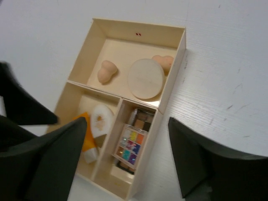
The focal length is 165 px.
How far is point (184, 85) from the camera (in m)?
0.356
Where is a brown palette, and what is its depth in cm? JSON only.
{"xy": [143, 118], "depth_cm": 34.6}
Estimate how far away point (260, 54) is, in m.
0.324
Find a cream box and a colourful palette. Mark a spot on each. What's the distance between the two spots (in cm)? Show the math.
Cream box: at (181, 54), depth ≈ 34.4 cm
Colourful palette: at (130, 146), depth ≈ 31.5 cm
Difference across the image ≈ 21.1 cm
Depth difference = 34.4 - 31.5 = 2.9 cm
Total distance = √(difference across the image² + depth difference²) = √(21.1² + 2.9²) = 21.3 cm
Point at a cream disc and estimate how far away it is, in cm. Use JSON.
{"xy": [146, 77], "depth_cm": 35.3}
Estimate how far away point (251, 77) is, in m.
0.320
